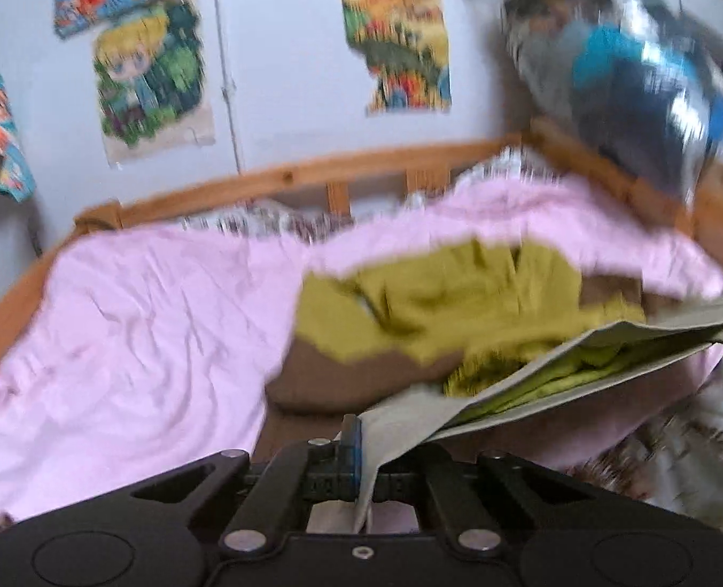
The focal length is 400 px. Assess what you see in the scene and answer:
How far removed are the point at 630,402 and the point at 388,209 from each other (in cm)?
67.5

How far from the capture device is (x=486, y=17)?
0.848 metres

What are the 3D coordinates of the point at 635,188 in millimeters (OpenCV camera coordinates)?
(581, -238, 686)

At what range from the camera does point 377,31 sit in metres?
0.814

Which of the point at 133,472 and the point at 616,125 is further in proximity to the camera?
the point at 616,125

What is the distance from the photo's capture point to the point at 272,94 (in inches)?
32.33

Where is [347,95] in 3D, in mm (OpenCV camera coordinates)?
(-35, -476, 873)

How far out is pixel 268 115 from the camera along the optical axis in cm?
84.2

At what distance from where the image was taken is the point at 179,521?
58 mm

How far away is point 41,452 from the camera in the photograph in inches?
10.75

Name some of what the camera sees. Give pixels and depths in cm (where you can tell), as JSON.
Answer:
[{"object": "beige hem", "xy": [546, 383]}, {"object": "wooden-framed bed", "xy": [305, 175], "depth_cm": 86.2}, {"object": "big jacket", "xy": [466, 303]}]

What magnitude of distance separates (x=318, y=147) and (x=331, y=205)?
0.151m

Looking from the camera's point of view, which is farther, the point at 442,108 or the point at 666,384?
the point at 442,108

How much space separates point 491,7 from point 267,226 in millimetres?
842

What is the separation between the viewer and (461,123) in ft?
3.218

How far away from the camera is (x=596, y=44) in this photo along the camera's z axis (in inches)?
22.04

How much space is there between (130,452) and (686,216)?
3.101 feet
